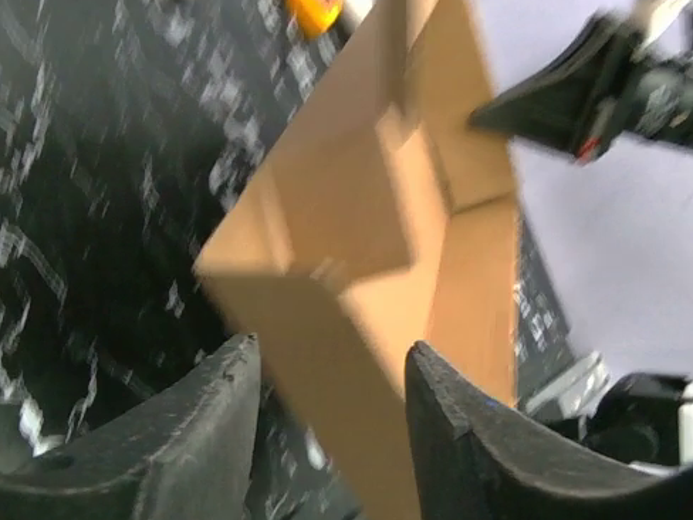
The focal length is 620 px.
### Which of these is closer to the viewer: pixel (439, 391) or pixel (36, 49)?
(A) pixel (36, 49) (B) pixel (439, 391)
B

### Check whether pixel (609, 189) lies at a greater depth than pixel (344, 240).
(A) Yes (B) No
A

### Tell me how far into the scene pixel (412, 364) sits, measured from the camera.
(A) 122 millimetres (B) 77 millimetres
A

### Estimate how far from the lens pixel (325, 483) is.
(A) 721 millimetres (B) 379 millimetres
B

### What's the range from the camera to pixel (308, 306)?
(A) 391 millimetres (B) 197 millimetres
B

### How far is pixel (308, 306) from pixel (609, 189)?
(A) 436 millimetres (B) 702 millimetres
B

